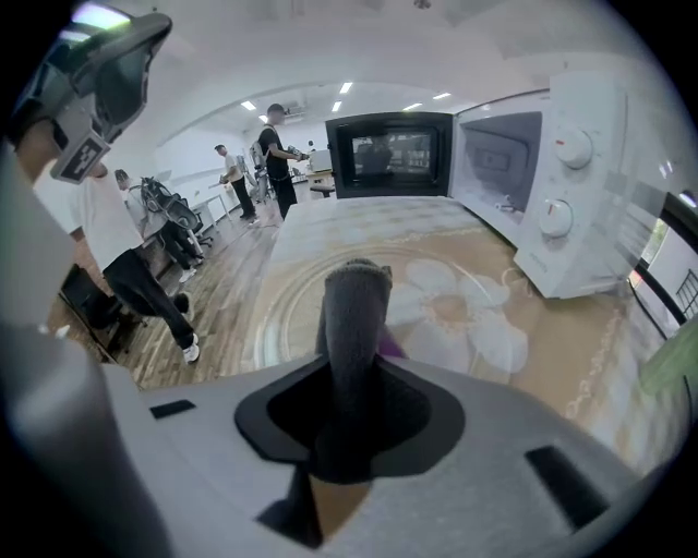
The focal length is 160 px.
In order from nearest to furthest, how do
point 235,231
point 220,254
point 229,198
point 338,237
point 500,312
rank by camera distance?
point 500,312, point 338,237, point 220,254, point 235,231, point 229,198

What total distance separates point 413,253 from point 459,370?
17.2cm

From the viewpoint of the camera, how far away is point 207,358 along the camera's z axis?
2.941 feet

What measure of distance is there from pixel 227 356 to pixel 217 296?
0.771m

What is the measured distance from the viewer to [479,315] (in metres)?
0.142

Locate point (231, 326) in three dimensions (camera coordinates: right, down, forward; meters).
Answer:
(-0.943, 0.414, 1.116)

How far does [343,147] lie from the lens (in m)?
0.402

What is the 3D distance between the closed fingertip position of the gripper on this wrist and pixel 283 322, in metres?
0.089

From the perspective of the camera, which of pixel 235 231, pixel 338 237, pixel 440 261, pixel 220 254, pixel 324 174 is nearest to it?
pixel 440 261

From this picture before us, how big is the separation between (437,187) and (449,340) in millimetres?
463

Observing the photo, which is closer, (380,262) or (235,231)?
(380,262)

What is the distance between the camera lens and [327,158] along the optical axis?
178.5cm

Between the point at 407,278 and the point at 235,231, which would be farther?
the point at 235,231

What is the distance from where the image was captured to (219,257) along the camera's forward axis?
205.6 centimetres

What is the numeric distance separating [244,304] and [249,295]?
108 mm

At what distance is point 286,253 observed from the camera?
28.5cm

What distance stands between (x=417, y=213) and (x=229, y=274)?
2.060 meters

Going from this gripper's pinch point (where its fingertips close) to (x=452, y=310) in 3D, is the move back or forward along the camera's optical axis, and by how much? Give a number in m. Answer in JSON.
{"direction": "forward", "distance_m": 0.048}

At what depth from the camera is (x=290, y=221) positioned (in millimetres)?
424

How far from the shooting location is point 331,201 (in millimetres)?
541

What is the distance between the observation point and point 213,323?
1.147 meters

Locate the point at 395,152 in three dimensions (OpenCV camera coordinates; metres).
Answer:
(0.128, -0.347, 0.392)

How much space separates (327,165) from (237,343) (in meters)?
2.131

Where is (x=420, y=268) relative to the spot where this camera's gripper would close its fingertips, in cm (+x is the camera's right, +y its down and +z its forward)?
(10.2, -6.1, 10.5)

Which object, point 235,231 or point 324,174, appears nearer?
point 324,174

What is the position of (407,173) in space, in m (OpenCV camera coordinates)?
(0.168, -0.296, 0.423)

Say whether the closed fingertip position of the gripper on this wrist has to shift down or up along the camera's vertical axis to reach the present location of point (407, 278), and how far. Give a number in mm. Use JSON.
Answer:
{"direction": "up", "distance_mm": 48}
